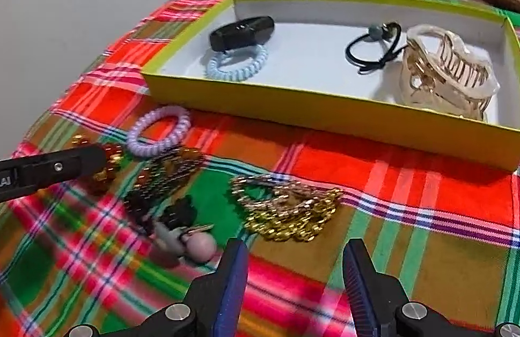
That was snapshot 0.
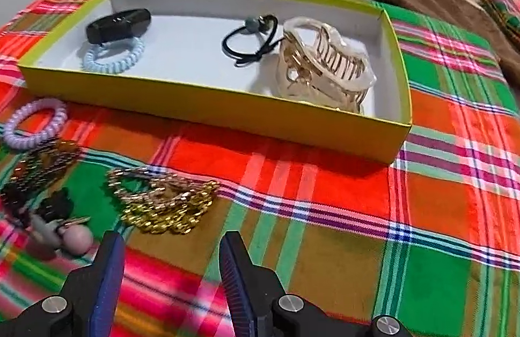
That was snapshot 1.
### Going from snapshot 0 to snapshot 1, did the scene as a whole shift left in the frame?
yes

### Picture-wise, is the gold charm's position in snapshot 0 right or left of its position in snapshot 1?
right

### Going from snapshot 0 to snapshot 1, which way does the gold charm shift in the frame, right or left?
left

